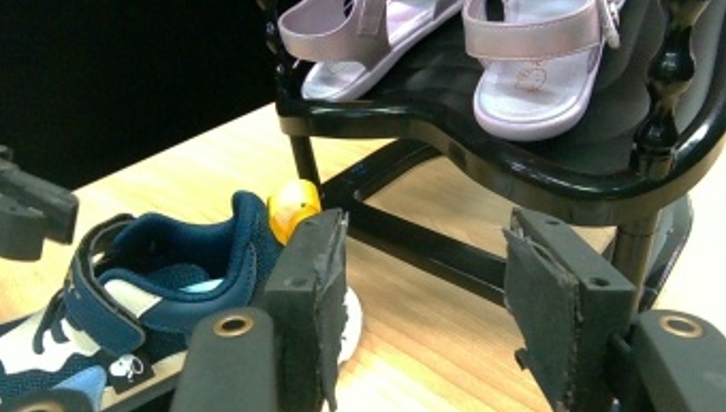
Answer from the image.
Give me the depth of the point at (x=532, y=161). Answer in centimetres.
about 20.7 centimetres
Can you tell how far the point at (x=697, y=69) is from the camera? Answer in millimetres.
about 207 millimetres
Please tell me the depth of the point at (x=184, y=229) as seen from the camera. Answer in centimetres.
about 26.0 centimetres
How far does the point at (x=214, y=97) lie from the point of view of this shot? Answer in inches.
about 46.8 inches
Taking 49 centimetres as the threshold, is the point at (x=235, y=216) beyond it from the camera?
nope
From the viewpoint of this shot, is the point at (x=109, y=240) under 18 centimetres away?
nope
